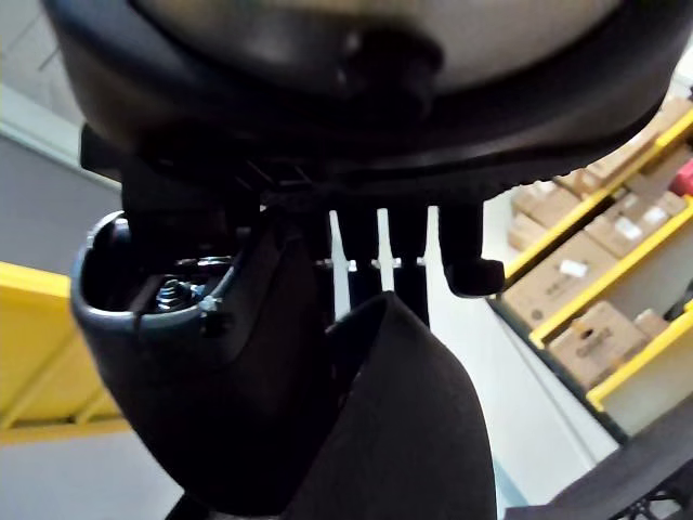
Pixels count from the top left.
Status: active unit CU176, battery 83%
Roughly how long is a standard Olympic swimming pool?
An Olympic swimming pool is 50 metres long.

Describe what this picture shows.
A close view of dark gripper parts fills the middle of the frame, with yellow-edged shelves of cardboard boxes on the right and a yellow structure on the left.

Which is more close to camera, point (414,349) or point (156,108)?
Point (156,108).

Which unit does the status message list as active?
CU176

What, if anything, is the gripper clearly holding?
Nothing that can be clearly seen

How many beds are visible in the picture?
None

